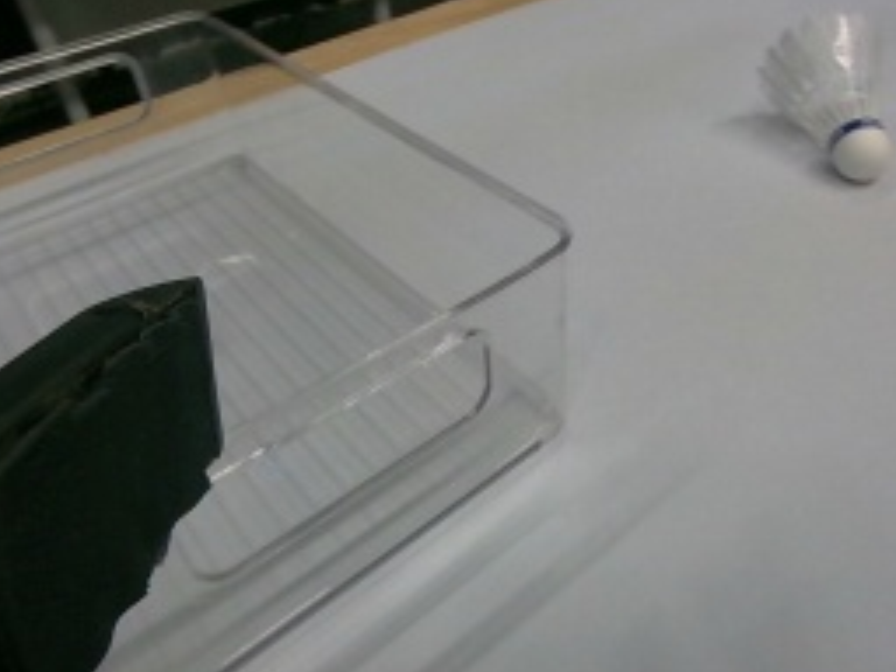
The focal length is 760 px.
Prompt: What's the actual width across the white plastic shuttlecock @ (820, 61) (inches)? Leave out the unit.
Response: 1.8

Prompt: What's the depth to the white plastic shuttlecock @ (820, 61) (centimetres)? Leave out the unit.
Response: 36.7

